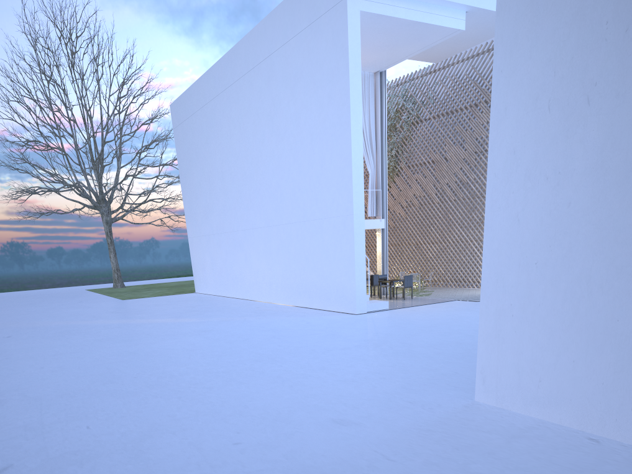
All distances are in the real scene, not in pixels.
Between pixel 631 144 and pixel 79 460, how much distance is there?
3.06 m

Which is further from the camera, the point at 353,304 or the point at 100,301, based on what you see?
the point at 100,301

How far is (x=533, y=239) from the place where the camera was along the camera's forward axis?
9.66 ft

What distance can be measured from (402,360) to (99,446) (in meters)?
2.74

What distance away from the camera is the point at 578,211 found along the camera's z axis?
2.74 m

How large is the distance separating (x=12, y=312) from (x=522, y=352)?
1218 centimetres

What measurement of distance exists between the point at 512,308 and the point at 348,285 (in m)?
5.06

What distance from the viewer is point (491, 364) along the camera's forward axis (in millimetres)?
3125

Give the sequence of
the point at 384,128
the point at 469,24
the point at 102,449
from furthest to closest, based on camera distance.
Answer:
the point at 384,128, the point at 469,24, the point at 102,449

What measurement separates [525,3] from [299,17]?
246 inches

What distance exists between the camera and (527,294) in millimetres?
2944

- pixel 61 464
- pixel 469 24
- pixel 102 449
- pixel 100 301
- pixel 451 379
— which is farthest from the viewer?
pixel 100 301

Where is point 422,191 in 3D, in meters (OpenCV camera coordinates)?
(2.25, -0.87, 12.05)

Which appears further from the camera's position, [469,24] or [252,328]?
[469,24]

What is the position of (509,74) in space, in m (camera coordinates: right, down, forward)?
(1.00, -0.77, 3.15)

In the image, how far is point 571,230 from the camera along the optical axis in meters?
2.76

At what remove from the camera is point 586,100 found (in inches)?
109

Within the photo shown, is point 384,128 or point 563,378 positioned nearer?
point 563,378

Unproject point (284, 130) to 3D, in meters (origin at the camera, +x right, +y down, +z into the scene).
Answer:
(-0.50, -1.57, 9.49)

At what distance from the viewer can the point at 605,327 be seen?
100 inches

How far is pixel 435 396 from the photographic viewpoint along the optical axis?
3367 millimetres

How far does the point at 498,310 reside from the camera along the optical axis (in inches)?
123

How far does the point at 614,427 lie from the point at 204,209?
11517 mm
